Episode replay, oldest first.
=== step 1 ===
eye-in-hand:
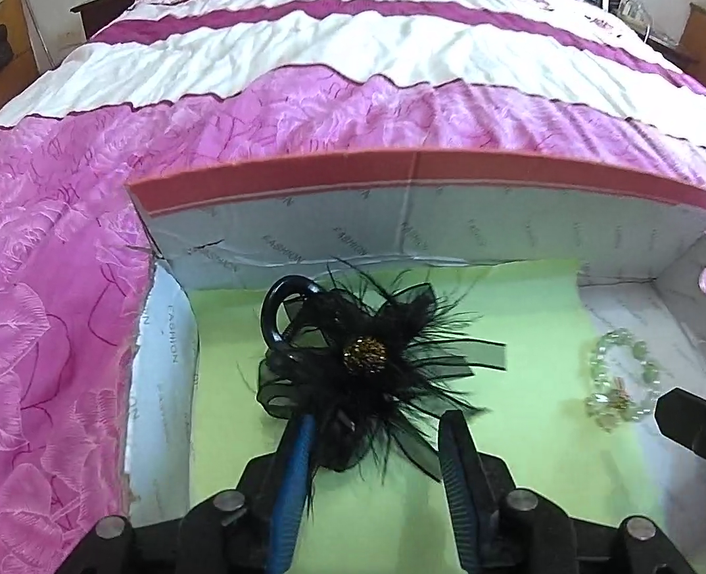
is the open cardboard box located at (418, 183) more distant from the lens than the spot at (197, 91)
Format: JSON {"answer": false}
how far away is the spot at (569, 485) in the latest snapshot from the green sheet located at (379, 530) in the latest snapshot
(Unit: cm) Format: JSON {"answer_cm": 8.1}
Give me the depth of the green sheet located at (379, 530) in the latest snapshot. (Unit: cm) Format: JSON {"answer_cm": 12.7}
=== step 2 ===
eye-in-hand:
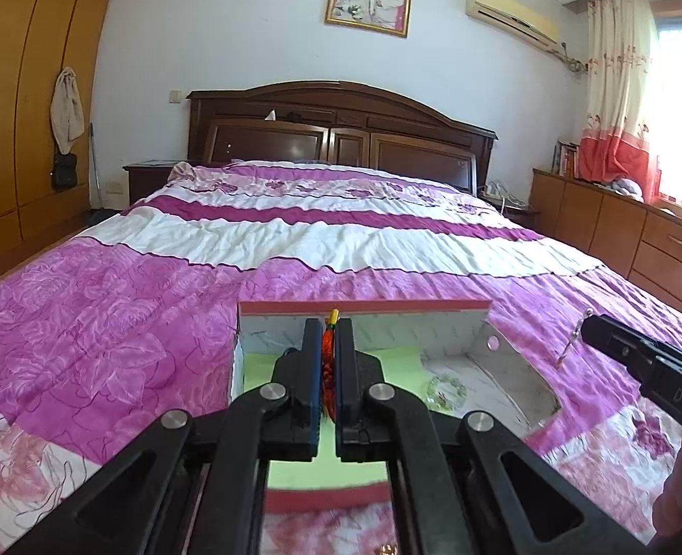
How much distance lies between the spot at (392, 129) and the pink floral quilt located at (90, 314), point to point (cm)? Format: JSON {"answer_cm": 192.1}
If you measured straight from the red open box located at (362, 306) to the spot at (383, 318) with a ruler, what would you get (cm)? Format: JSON {"answer_cm": 2.8}
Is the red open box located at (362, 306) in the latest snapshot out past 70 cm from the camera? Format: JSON {"answer": false}
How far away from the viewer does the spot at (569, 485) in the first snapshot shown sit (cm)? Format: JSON {"answer_cm": 13.5}
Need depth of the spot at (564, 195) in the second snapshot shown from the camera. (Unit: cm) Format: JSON {"answer_cm": 173.7}
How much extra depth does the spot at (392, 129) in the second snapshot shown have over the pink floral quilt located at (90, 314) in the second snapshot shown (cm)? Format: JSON {"answer_cm": 152.1}
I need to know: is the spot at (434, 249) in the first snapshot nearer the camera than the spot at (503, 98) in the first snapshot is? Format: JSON {"answer": true}
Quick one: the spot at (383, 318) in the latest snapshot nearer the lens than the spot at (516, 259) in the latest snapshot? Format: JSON {"answer": true}
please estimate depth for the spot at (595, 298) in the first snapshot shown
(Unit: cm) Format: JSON {"answer_cm": 19.4}
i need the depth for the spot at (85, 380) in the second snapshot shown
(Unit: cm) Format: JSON {"answer_cm": 21.5}
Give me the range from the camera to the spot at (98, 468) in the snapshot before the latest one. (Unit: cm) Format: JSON {"answer_cm": 13.2}
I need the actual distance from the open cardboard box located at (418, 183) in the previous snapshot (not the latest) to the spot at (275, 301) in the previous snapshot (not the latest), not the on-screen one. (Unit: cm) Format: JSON {"answer_cm": 6.4}
